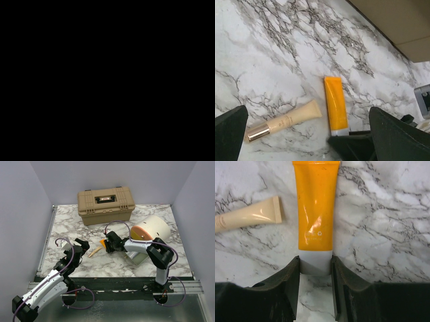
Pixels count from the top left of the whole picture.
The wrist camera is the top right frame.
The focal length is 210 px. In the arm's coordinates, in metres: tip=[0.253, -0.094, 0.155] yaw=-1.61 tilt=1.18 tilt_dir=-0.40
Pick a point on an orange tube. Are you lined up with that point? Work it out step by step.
Orange tube: at (335, 109)
Where the gripper would land if it went straight down: (236, 115)
Gap right in the image ≈ 0.159 m
Gap up in the image ≈ 0.012 m
Image right, in the arm's axes = (cos(yaw), sin(yaw)) = (cos(-1.61), sin(-1.61)) = (-0.039, -0.999)
Image up, in the arm's axes = (-sin(yaw), cos(yaw)) = (0.999, -0.039)
Move = gap right * image right + gap up * image up = 0.159 * (-0.039, -0.999) + 0.012 * (0.999, -0.039) = (0.006, -0.159) m
Goal = tip + move = (0.253, -0.094) + (0.006, -0.159) = (0.259, -0.253) m
Length of the move = sqrt(0.006^2 + (-0.159)^2) = 0.159 m
Lined up (within 0.02 m)? 0.159 >= 0.02, so no
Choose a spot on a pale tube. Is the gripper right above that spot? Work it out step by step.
Pale tube: at (285, 122)
Where the gripper would land if it went straight down: (236, 115)
Gap right in the image ≈ 0.060 m
Gap up in the image ≈ -0.008 m
Image right, in the arm's axes = (cos(yaw), sin(yaw)) = (cos(-1.61), sin(-1.61)) = (-0.039, -0.999)
Image up, in the arm's axes = (-sin(yaw), cos(yaw)) = (0.999, -0.039)
Move = gap right * image right + gap up * image up = 0.060 * (-0.039, -0.999) + (-0.008) * (0.999, -0.039) = (-0.010, -0.060) m
Goal = tip + move = (0.253, -0.094) + (-0.010, -0.060) = (0.243, -0.154) m
Length of the move = sqrt((-0.010)^2 + (-0.060)^2) = 0.061 m
Lined up (within 0.02 m)? 0.061 >= 0.02, so no
